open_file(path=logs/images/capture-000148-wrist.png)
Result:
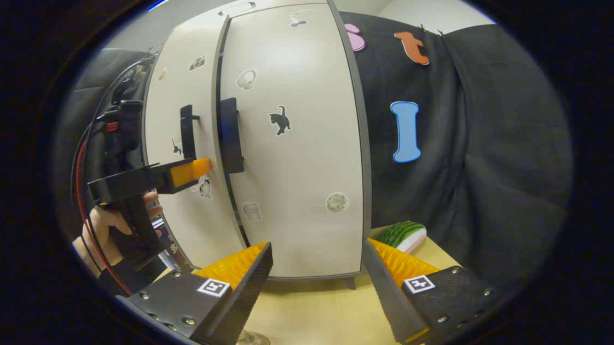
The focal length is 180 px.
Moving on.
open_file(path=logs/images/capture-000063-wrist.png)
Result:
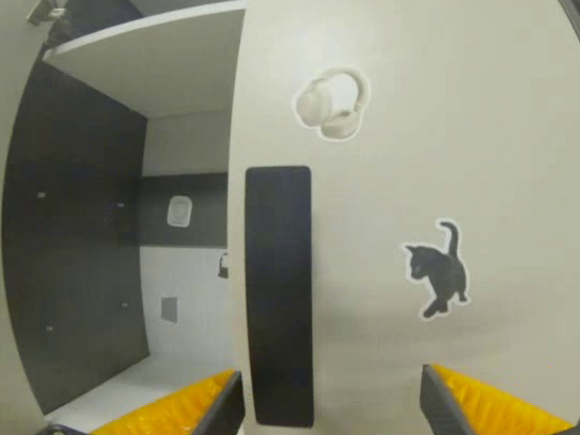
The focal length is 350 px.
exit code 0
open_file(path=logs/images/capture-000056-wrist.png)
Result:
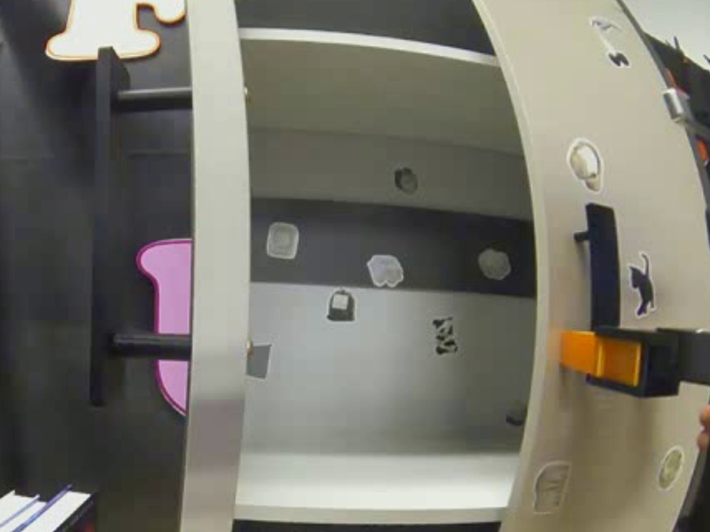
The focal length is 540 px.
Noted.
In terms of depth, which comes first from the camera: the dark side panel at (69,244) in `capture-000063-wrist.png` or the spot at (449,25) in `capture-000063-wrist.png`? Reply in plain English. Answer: The spot at (449,25) in `capture-000063-wrist.png` is closest.
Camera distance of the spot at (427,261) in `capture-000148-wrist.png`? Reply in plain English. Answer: About 43.7 centimeters.
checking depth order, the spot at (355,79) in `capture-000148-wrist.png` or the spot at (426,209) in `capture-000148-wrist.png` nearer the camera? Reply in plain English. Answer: The closer one is the spot at (355,79) in `capture-000148-wrist.png`.
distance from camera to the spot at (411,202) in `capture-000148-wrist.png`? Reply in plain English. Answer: 72.4 centimeters or so.
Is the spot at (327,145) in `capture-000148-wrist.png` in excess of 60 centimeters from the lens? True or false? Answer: False.
